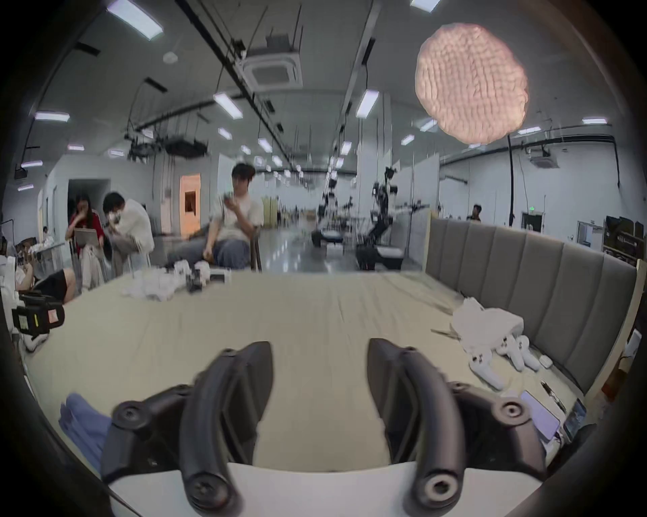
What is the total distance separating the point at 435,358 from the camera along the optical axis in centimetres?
40.6

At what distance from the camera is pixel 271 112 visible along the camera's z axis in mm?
5683

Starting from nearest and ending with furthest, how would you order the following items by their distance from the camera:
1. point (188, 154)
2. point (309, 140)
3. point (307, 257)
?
point (307, 257), point (188, 154), point (309, 140)

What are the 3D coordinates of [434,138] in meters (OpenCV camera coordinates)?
(4.771, -5.183, 6.283)

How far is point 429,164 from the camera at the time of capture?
2.44 meters

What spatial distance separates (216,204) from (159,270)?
0.91 meters

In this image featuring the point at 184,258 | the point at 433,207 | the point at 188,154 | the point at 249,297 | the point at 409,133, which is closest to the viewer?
the point at 249,297

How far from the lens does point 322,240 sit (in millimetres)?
4162

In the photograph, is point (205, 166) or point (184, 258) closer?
point (184, 258)

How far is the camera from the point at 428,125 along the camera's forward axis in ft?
18.04

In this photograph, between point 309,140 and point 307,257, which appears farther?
point 309,140

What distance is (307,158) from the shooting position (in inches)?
295.86

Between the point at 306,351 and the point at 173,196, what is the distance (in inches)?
331.52

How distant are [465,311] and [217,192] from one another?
25.687ft

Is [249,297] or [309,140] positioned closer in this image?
[249,297]

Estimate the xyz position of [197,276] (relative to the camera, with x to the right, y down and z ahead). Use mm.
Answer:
(-585, 79, 767)

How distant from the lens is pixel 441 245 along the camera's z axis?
0.93m

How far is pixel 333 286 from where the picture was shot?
0.89m

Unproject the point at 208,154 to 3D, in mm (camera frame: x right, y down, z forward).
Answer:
(-4481, -4041, 5838)

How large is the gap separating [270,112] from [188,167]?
382.6cm

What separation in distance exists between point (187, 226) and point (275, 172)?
4.20m

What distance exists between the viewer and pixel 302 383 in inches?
13.88

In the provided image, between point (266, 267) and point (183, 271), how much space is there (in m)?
2.11
